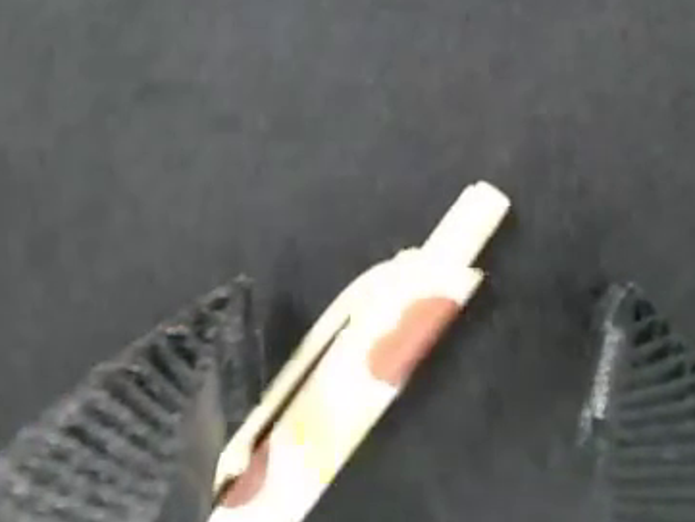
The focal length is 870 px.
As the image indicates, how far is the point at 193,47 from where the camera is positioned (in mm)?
140

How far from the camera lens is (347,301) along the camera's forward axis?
13.9cm

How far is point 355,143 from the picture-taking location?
140mm

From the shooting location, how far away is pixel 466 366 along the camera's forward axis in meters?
0.143

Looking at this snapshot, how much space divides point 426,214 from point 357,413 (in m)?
0.033

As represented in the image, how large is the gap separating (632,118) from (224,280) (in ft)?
0.229

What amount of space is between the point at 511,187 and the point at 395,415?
0.137 feet

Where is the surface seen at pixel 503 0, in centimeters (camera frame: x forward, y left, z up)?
(13.4, -2.4, 4.0)

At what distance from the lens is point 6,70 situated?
0.144 meters

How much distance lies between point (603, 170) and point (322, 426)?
2.31 inches

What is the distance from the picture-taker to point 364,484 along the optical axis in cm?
14.8

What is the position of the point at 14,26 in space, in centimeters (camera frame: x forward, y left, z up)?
(14.3, 5.6, 3.9)

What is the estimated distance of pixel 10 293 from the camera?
0.491 feet

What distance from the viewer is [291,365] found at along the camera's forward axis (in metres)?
0.142

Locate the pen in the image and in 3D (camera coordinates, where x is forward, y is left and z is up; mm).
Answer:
[345, 390], at (132, 0, -19)
